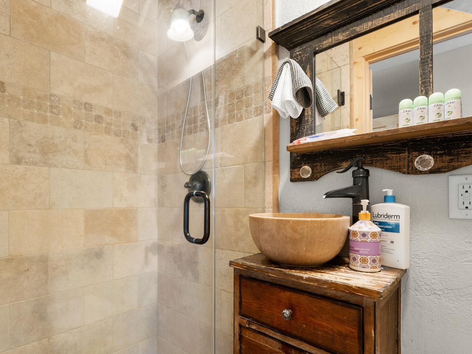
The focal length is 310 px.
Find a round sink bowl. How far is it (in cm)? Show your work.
Position in the image: (299, 236)
Edges: (251, 235), (347, 238)
Span in the image = sqrt((347 - 251)^2 + (238 - 235)^2) = 96 px
True span: about 25.2 cm
Depth = focal length * true span / span in the image = 310 * 25.2 / 96 = 81.4 cm
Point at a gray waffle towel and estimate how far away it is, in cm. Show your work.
Position in the image: (297, 84)
Edges: (280, 63), (310, 106)
Span in the image = sqrt((310 - 280)^2 + (106 - 63)^2) = 52 px
True span: about 17.6 cm
Depth = focal length * true span / span in the image = 310 * 17.6 / 52 = 104.9 cm
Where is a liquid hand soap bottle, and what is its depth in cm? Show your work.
Position in the image: (365, 243)
Edges: (363, 200), (366, 271)
Span in the image = sqrt((366 - 363)^2 + (271 - 200)^2) = 71 px
True span: about 18.6 cm
Depth = focal length * true span / span in the image = 310 * 18.6 / 71 = 81.2 cm
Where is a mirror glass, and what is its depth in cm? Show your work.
Position in the image: (372, 77)
Edges: (319, 131), (418, 16)
Span in the image = sqrt((418 - 319)^2 + (131 - 16)^2) = 152 px
True span: about 46.6 cm
Depth = focal length * true span / span in the image = 310 * 46.6 / 152 = 95.0 cm
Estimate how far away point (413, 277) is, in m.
0.883
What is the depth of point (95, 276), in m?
1.199
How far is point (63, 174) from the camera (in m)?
1.127
